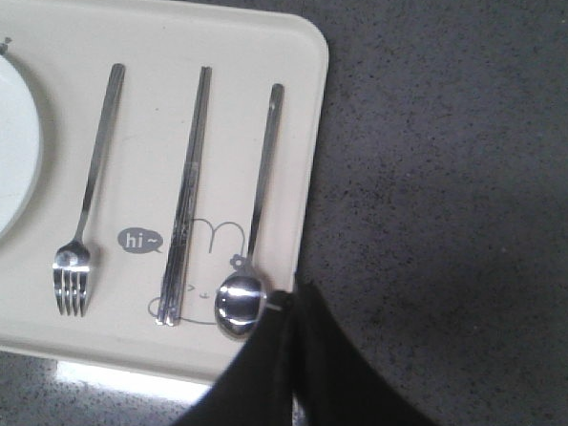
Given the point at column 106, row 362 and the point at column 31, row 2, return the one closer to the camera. Closer: the point at column 106, row 362
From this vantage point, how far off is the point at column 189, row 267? Its depth is about 32.8 cm.
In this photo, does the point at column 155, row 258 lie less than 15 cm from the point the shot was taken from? No.
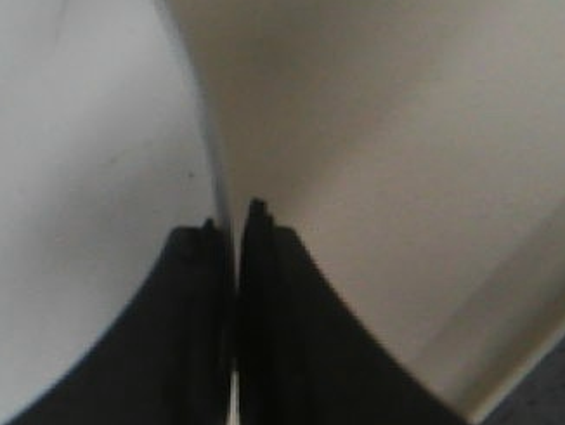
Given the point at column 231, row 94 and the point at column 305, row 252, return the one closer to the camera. Closer: the point at column 305, row 252
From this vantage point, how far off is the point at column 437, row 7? Its depth is about 21.2 cm.
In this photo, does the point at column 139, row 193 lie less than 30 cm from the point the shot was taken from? Yes.
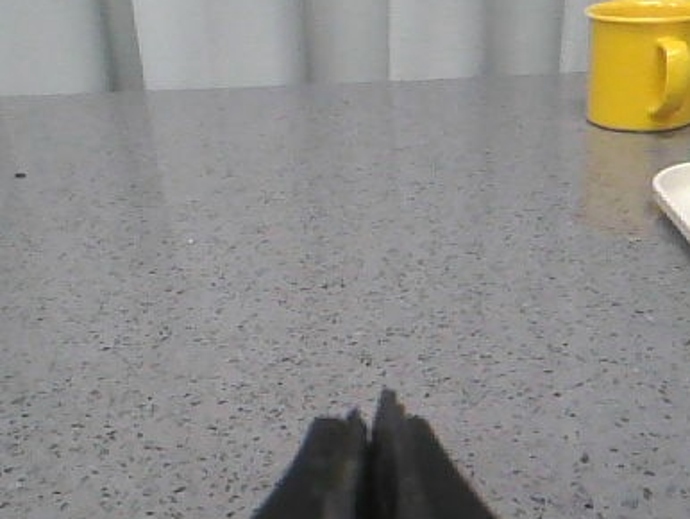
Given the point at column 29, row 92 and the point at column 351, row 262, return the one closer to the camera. Closer: the point at column 351, row 262
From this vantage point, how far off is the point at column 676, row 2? Its depth is about 56.2 cm.
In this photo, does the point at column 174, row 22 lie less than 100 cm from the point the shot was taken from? Yes.
